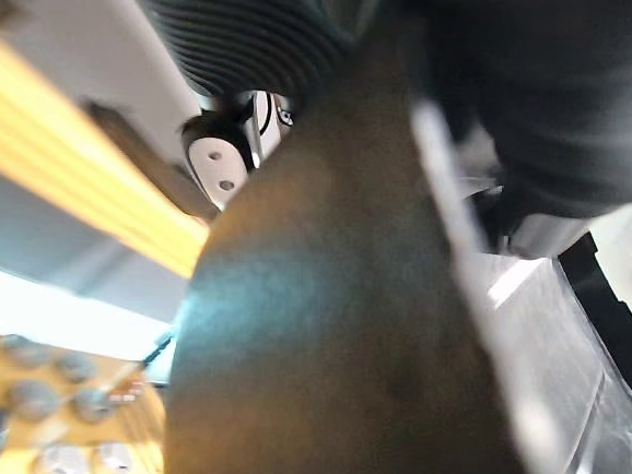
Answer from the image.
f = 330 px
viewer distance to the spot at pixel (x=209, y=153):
4 in.
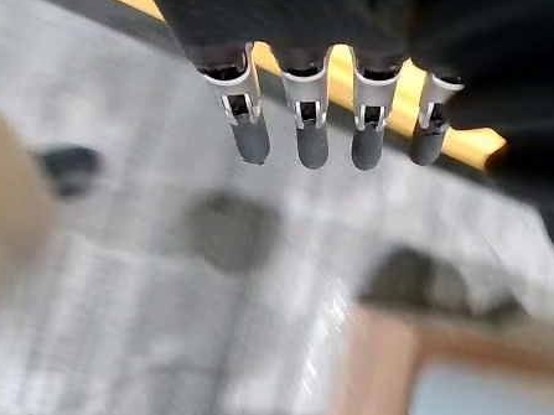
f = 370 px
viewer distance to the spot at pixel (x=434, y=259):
24 in.
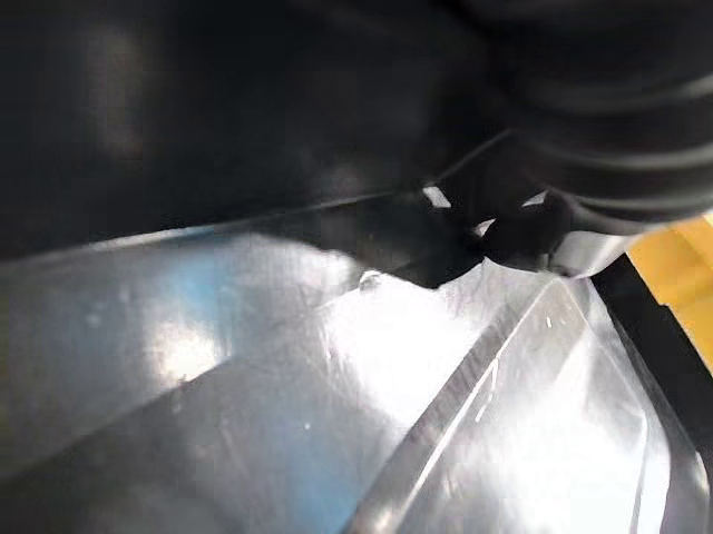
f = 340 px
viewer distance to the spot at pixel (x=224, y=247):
3 in.
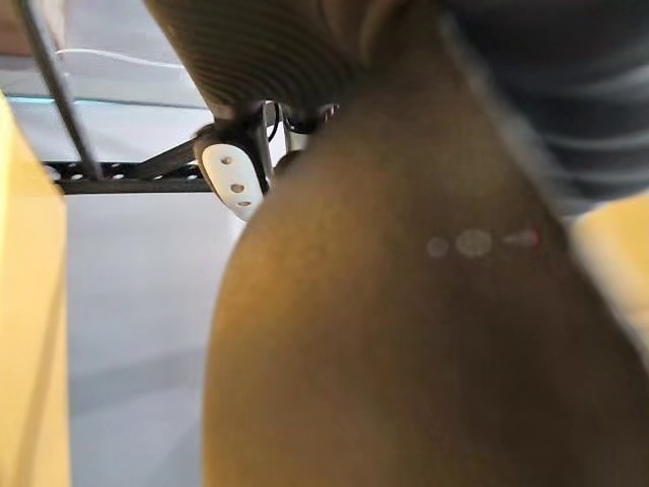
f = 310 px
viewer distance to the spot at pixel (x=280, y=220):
3 in.
